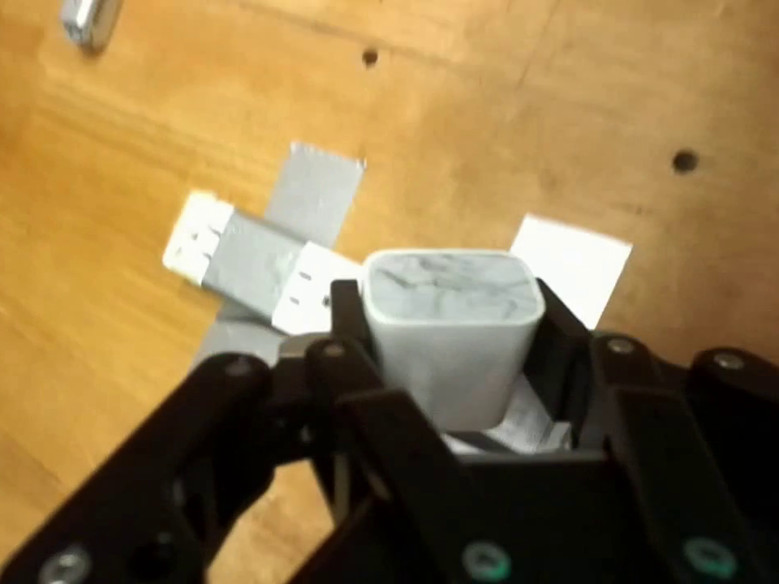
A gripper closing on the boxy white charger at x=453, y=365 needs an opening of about 3.8 centimeters.
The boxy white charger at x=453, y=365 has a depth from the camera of 14.7 centimeters.
